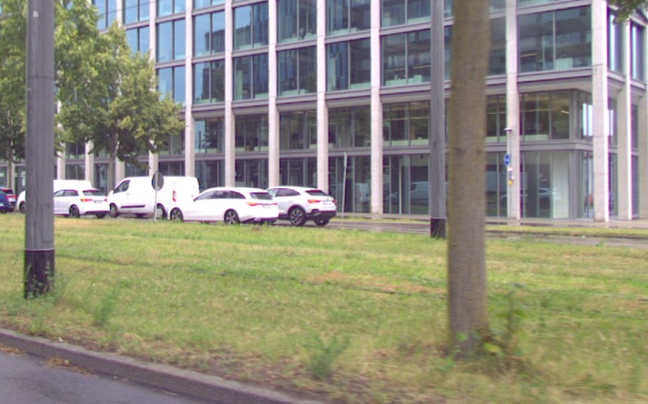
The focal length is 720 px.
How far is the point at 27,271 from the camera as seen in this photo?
981cm

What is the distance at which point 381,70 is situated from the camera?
4403cm

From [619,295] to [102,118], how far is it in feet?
116

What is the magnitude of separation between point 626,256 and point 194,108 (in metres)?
40.9

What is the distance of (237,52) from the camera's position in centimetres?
4921

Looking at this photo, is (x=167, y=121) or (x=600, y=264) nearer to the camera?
(x=600, y=264)

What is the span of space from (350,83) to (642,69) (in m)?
16.2

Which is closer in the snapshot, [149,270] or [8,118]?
[149,270]

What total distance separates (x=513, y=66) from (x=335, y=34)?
36.3ft

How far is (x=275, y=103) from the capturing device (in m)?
47.7

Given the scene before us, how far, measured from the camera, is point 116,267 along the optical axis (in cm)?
1038

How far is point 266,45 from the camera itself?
158 feet

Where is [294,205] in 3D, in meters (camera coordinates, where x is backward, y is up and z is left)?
(-28.21, -0.15, 1.19)

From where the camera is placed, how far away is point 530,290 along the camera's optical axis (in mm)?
8872

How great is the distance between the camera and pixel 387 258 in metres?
11.9

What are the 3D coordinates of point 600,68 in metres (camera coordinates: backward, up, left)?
(-37.82, 6.41, -13.21)

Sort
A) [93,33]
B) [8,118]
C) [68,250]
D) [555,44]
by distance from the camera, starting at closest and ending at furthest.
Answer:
[68,250]
[93,33]
[555,44]
[8,118]

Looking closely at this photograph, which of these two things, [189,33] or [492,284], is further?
[189,33]

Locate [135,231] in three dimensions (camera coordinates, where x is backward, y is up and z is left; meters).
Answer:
(-18.16, -0.78, 4.90)

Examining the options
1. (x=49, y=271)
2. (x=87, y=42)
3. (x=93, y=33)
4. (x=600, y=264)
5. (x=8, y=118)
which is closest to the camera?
(x=49, y=271)

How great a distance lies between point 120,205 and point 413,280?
2674 centimetres

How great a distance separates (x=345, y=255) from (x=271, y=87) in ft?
120

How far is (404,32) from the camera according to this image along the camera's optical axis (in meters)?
43.1
